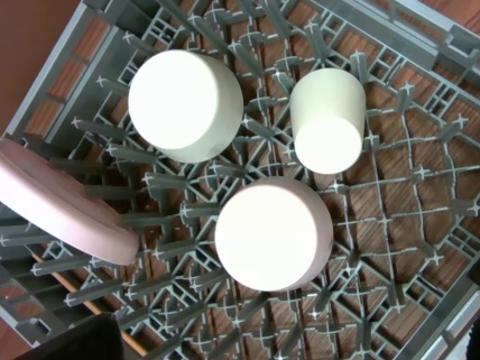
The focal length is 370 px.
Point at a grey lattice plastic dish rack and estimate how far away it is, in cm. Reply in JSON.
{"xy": [270, 347], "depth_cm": 41.2}
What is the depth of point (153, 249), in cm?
45.3
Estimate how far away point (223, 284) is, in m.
0.430
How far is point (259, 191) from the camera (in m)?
0.336
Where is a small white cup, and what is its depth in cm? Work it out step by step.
Location: (186, 93)
Endpoints: (133, 78), (237, 130)
Size in the image = √((237 − 133)² + (130 − 78)²) = 116 px
Real size ≈ 11.4 cm
Depth = focal length × real size ÷ size in the image = 370 × 11.4 ÷ 116 = 36.4 cm
